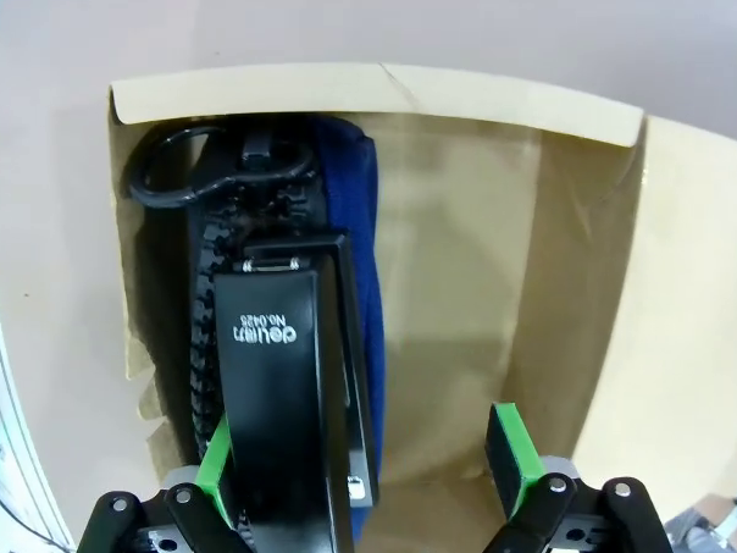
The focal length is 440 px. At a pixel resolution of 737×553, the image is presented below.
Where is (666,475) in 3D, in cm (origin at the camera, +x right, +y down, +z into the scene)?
(17.1, 11.1, 19.2)

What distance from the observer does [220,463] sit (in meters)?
0.105

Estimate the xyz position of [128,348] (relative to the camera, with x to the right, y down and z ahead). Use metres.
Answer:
(-0.086, 0.025, 0.140)

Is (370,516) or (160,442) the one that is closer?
(160,442)

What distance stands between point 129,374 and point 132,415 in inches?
4.95

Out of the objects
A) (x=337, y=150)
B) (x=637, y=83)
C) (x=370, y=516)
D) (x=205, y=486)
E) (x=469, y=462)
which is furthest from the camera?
(x=469, y=462)

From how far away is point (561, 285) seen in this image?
0.196m

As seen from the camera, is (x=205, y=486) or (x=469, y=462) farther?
(x=469, y=462)

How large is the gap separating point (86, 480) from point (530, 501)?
316 millimetres

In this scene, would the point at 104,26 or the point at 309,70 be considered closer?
the point at 309,70

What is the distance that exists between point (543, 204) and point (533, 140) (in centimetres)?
3.3

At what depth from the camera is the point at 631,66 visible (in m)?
0.200

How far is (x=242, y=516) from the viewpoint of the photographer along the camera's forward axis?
10.3 cm

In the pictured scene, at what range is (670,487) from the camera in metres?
0.198

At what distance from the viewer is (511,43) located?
0.194 meters

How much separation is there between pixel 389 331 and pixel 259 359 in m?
0.139

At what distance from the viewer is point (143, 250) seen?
14.6 cm

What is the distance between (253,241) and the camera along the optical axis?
0.122 m

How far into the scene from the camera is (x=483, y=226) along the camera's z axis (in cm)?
22.3

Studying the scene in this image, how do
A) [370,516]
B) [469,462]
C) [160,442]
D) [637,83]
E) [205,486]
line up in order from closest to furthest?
[205,486]
[160,442]
[637,83]
[370,516]
[469,462]

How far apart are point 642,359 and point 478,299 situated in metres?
0.097

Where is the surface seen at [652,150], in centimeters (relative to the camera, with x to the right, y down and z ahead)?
(10.1, -4.5, 13.0)

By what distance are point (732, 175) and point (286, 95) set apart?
17.4 cm
